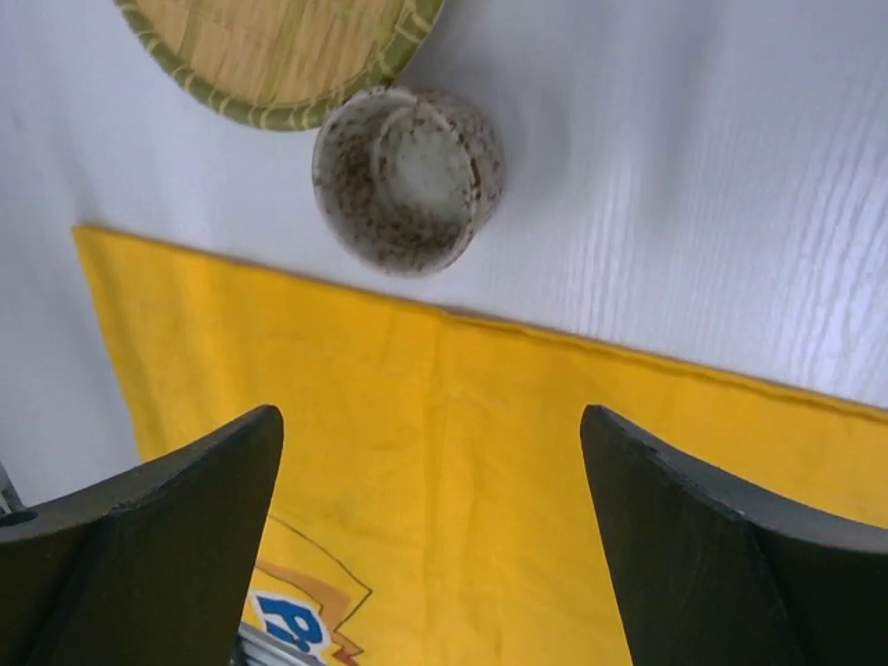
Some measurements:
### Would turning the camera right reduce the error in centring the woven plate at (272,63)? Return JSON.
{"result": "no"}

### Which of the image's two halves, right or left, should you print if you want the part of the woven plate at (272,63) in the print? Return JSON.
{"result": "left"}

